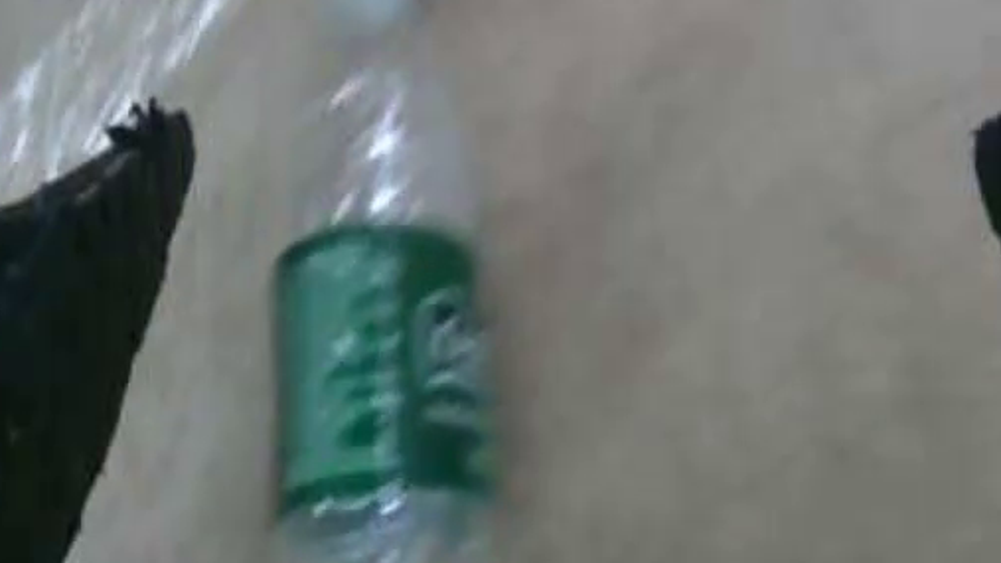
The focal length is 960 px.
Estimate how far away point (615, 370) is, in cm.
29.8
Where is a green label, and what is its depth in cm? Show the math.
Pixel: (380, 330)
Endpoints: (276, 372), (481, 362)
Apparent span = √((481 − 276)² + (372 − 362)²) = 205 px
True span ≈ 5.4 cm
Depth = focal length × true span / apparent span = 960 × 5.4 / 205 = 25.3 cm
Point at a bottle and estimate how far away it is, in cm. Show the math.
Pixel: (385, 419)
Endpoints: (274, 296), (474, 294)
Apparent span = √((474 − 274)² + (296 − 294)²) = 200 px
True span ≈ 5.4 cm
Depth = focal length × true span / apparent span = 960 × 5.4 / 200 = 25.9 cm
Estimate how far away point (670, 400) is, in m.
0.294
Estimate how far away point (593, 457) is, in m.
0.292
